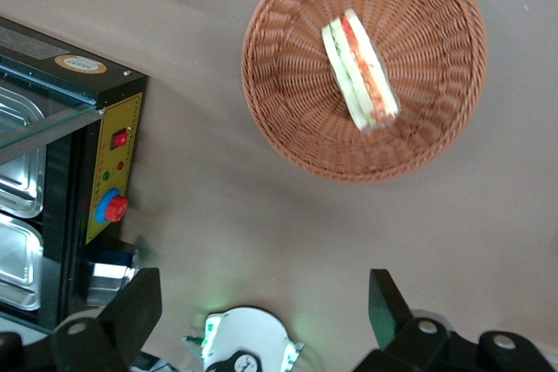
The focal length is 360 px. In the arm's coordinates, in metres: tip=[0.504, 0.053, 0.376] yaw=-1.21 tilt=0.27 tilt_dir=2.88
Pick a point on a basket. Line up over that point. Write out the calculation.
Basket: pixel (429, 18)
Where the gripper would land: (324, 101)
Error right in the picture ≈ 0.128 m
Error up in the picture ≈ 0.106 m
Picture right, in the arm's axes = (cos(yaw), sin(yaw)) = (cos(-1.21), sin(-1.21)) = (0.353, -0.936)
Picture up, in the arm's axes = (-sin(yaw), cos(yaw)) = (0.936, 0.353)
Move = error right × picture right + error up × picture up = 0.128 × (0.353, -0.936) + 0.106 × (0.936, 0.353) = (0.144, -0.082) m
New position = tip + move = (0.504, 0.053) + (0.144, -0.082) = (0.648, -0.029) m
Distance to move = √(0.144² + (-0.082)²) = 0.166 m
Already lined up (within 0.02 m)? 0.166 ≥ 0.02, so no
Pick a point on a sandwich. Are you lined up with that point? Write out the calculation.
Sandwich: pixel (360, 73)
Where the gripper would land: (324, 101)
Error right in the picture ≈ 0.044 m
Error up in the picture ≈ 0.050 m
Picture right, in the arm's axes = (cos(yaw), sin(yaw)) = (cos(-1.21), sin(-1.21)) = (0.353, -0.936)
Picture up, in the arm's axes = (-sin(yaw), cos(yaw)) = (0.936, 0.353)
Move = error right × picture right + error up × picture up = 0.044 × (0.353, -0.936) + 0.050 × (0.936, 0.353) = (0.062, -0.024) m
New position = tip + move = (0.504, 0.053) + (0.062, -0.024) = (0.566, 0.029) m
Distance to move = √(0.062² + (-0.024)²) = 0.066 m
Lined up (within 0.02 m)? 0.066 ≥ 0.02, so no
